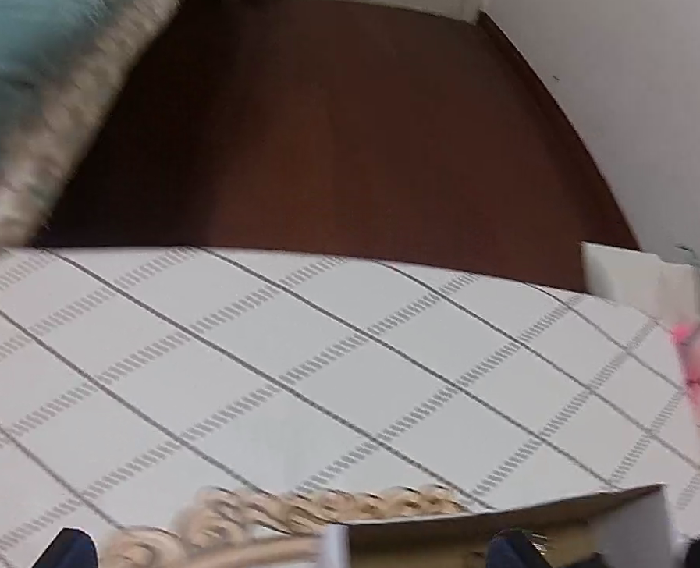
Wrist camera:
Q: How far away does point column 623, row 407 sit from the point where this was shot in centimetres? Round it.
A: Its depth is about 29 centimetres.
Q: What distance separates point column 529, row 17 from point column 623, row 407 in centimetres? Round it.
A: 168 centimetres or so.
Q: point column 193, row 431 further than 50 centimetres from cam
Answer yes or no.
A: No.
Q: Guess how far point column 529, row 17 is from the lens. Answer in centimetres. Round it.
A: Looks like 148 centimetres.
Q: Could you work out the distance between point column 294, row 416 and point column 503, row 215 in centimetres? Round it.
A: Somewhere around 95 centimetres.
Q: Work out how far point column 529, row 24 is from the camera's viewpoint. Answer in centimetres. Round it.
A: 150 centimetres, roughly.
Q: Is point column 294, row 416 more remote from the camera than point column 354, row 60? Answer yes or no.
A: No.
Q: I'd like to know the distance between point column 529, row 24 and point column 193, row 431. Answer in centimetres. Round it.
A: They're about 182 centimetres apart.
